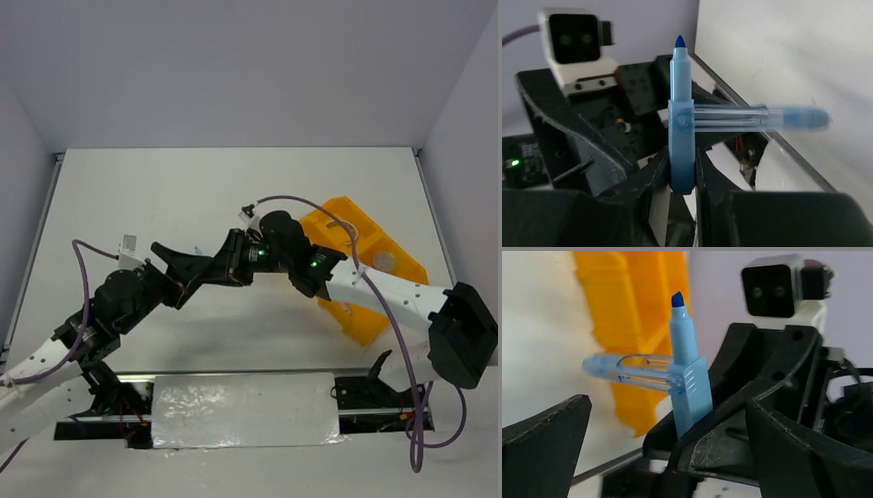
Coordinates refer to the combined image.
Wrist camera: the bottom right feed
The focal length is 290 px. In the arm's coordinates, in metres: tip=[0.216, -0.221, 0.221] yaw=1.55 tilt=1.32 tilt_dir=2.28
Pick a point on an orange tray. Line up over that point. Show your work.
Orange tray: at (626, 280)
Spot straight below the gripper: (665, 402)
Offset right in the image ≈ 0.202 m (as if seen from straight overhead; perspective puts the point's pixel left of the landing spot)
Offset up in the image ≈ 0.089 m
Image right, in the arm's axes = (cos(yaw), sin(yaw)) = (cos(1.55), sin(1.55)) = (0.021, 1.000)
Image up, in the arm's axes = (-sin(yaw), cos(yaw)) = (-1.000, 0.021)
Move = offset right · image right + offset up · image up = 0.202 · (0.021, 1.000) + 0.089 · (-1.000, 0.021) = (-0.085, 0.204) m
Goal = tip + move = (0.216, -0.221) + (-0.085, 0.204) = (0.131, -0.017) m
Distance to move = √((-0.085)² + 0.204²) = 0.221 m
Lined up already (within 0.02 m)? 0.221 ≥ 0.02, so no
